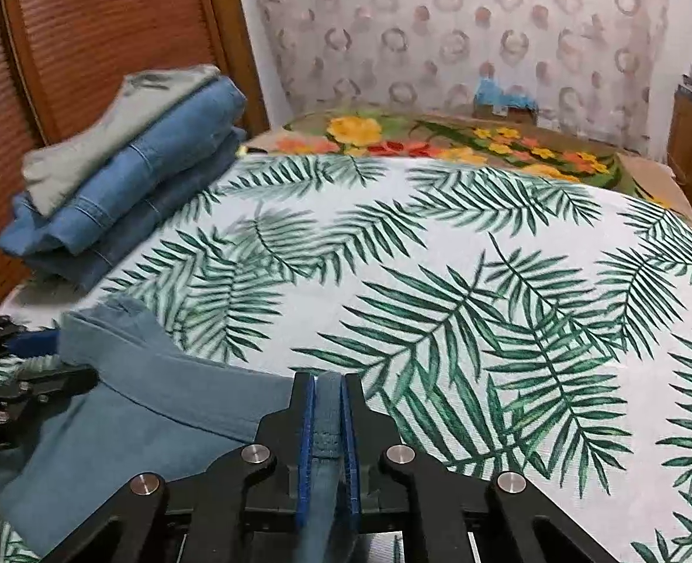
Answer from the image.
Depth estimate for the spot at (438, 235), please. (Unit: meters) Roughly 0.257 m
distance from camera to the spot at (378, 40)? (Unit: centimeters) Roughly 169.0 cm
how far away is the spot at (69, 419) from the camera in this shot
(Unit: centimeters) Roughly 14.5 cm
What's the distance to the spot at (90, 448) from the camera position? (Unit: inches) Roughly 5.1 in
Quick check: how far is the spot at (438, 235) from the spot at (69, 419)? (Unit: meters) Roughly 0.267 m
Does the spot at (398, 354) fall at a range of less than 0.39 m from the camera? Yes
